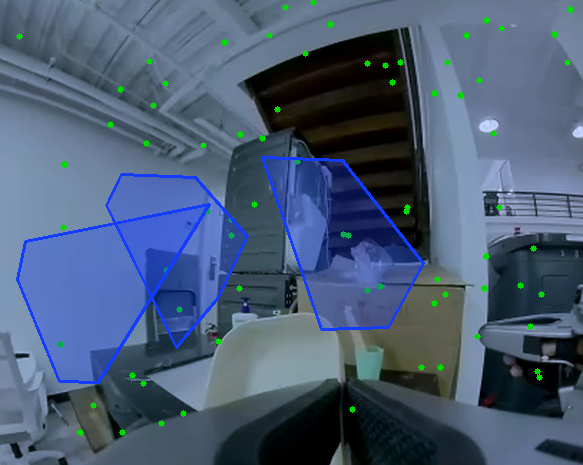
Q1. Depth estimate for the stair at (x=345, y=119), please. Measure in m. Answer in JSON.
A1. {"answer_m": 1.79}

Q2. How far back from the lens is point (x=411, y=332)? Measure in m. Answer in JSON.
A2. {"answer_m": 0.49}

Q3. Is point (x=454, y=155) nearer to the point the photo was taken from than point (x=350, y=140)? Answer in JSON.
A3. {"answer": true}

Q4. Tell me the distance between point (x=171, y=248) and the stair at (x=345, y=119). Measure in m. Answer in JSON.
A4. {"answer_m": 2.27}

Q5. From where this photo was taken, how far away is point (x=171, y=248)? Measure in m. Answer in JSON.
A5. {"answer_m": 2.47}

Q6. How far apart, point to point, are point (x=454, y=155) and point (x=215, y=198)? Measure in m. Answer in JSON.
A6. {"answer_m": 2.90}

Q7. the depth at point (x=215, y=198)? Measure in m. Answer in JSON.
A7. {"answer_m": 3.07}

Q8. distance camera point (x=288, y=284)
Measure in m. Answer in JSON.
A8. {"answer_m": 1.07}

